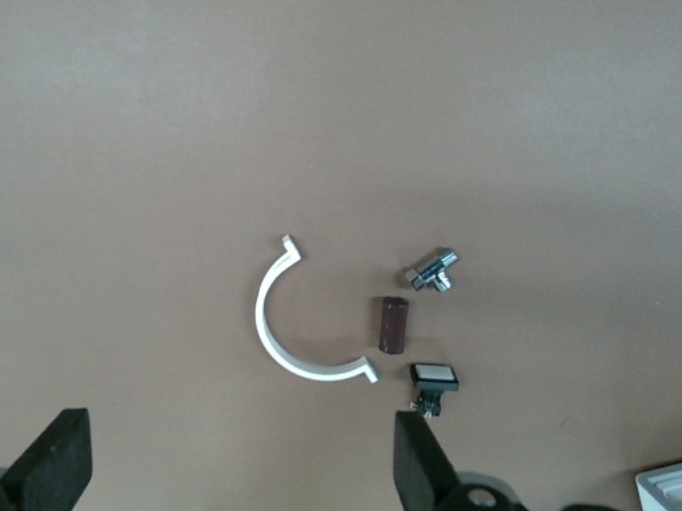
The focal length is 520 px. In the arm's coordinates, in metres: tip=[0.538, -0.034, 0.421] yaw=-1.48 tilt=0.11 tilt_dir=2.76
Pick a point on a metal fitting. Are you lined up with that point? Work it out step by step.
Metal fitting: at (428, 272)
Spot straight below the gripper: (285, 228)
Gap right in the image ≈ 0.157 m
Gap up in the image ≈ -0.048 m
Image right, in the arm's axes = (cos(yaw), sin(yaw)) = (cos(-1.48), sin(-1.48)) = (0.091, -0.996)
Image up, in the arm's axes = (-sin(yaw), cos(yaw)) = (0.996, 0.091)
Move = gap right * image right + gap up * image up = 0.157 * (0.091, -0.996) + (-0.048) * (0.996, 0.091) = (-0.034, -0.161) m
New position = tip + move = (0.538, -0.034) + (-0.034, -0.161) = (0.504, -0.195) m
Length of the move = sqrt((-0.034)^2 + (-0.161)^2) = 0.165 m
Lined up (within 0.02 m)? 0.165 >= 0.02, so no
